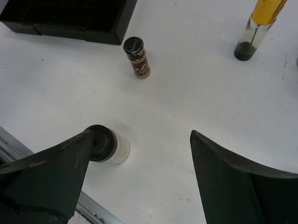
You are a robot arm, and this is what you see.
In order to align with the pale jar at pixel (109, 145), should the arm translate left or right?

Left, no doubt.

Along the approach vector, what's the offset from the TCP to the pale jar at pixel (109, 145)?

6.8 centimeters more.

